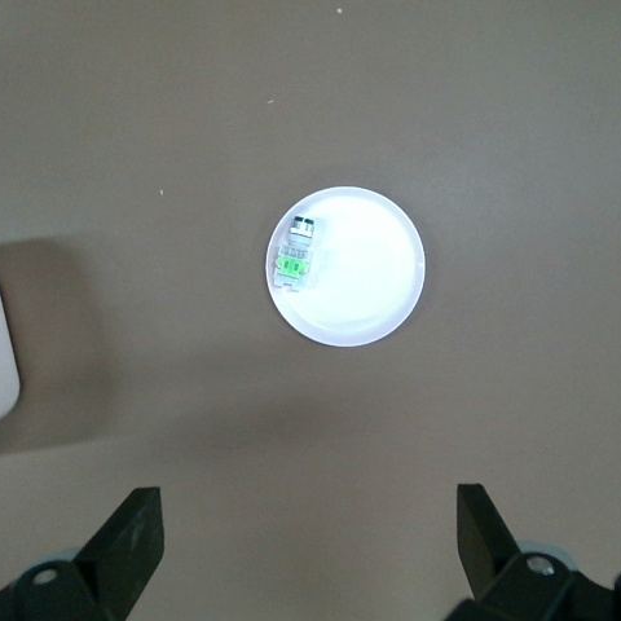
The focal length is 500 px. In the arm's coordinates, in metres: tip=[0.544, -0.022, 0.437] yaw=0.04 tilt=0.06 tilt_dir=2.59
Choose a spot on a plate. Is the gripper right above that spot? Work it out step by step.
Plate: at (368, 265)
Going straight down, the gripper lands at: (348, 332)
Gap right in the picture ~ 0.024 m
Gap up in the picture ~ 0.078 m
Picture right, in the arm's axes = (cos(yaw), sin(yaw)) = (cos(0.04), sin(0.04)) = (0.999, 0.040)
Picture up, in the arm's axes = (-sin(yaw), cos(yaw)) = (-0.040, 0.999)
Move = gap right * picture right + gap up * picture up = 0.024 * (0.999, 0.040) + 0.078 * (-0.040, 0.999) = (0.021, 0.079) m
Target = tip + move = (0.544, -0.022) + (0.021, 0.079) = (0.565, 0.057) m
Distance to move = sqrt(0.021**2 + 0.079**2) = 0.082 m
Lined up (within 0.02 m)? 0.082 >= 0.02, so no
